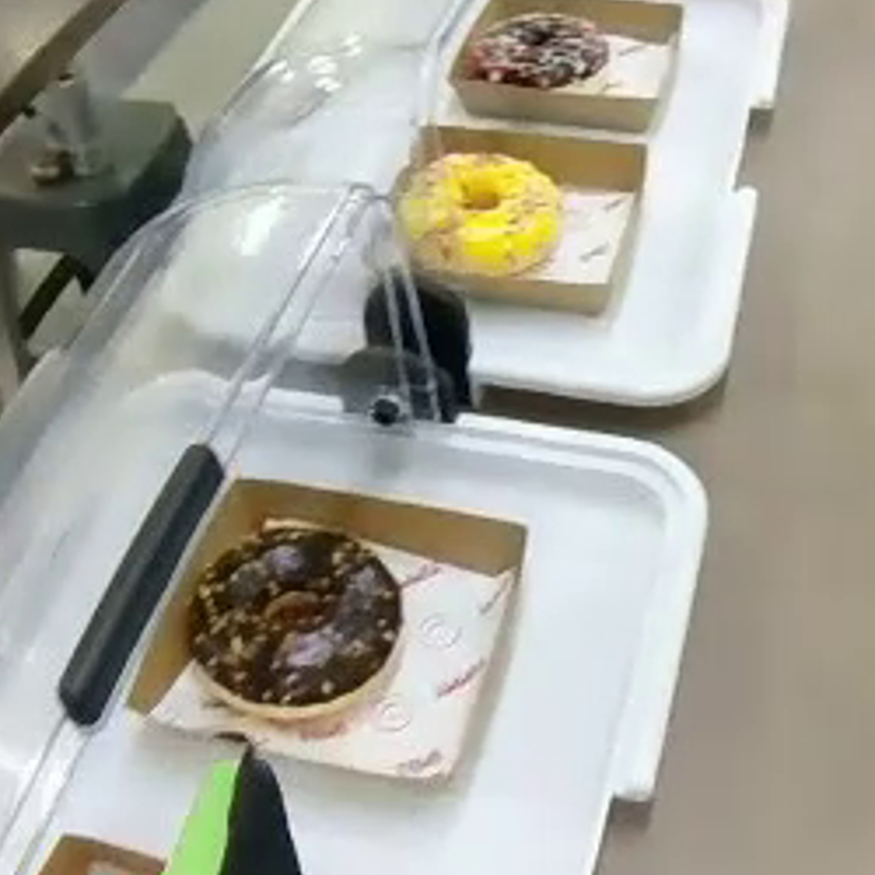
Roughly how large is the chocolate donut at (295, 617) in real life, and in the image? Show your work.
Real size ~ 8.9 cm
Edge pixels: (190, 616), (400, 616)
Apparent size = 400 - 190 = 210 px
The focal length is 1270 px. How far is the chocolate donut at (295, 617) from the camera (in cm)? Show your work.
Distance from the camera = focal length * real size / apparent size = 1270 * 8.9 / 210 = 53.8 cm
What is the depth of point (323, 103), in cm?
53.3
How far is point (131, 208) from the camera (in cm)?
162.5
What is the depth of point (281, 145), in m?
0.518
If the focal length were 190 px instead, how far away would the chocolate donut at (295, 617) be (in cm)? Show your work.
Distance from the camera = focal length * real size / apparent size = 190 * 8.9 / 210 = 8.1 cm
